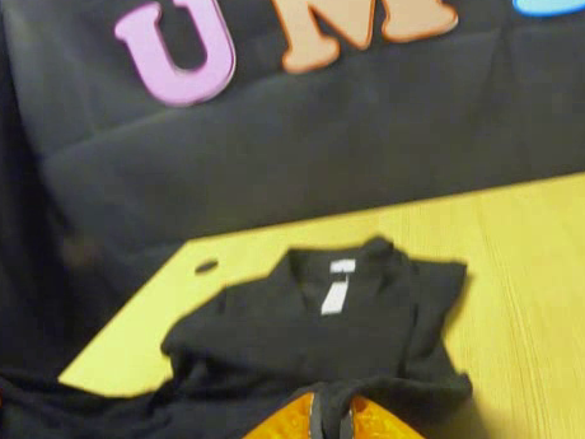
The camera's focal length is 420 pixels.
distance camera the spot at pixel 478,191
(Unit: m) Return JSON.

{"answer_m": 0.766}

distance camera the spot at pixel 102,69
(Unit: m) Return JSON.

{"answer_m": 0.877}

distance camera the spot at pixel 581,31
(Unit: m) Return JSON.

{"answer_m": 0.553}

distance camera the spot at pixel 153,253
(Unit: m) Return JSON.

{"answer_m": 1.095}

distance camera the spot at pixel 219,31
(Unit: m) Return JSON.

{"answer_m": 0.768}

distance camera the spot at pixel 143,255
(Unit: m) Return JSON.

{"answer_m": 1.106}

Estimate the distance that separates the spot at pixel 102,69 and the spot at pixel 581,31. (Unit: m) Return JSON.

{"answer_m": 1.017}

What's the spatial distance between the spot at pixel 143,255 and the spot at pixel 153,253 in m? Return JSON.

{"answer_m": 0.037}

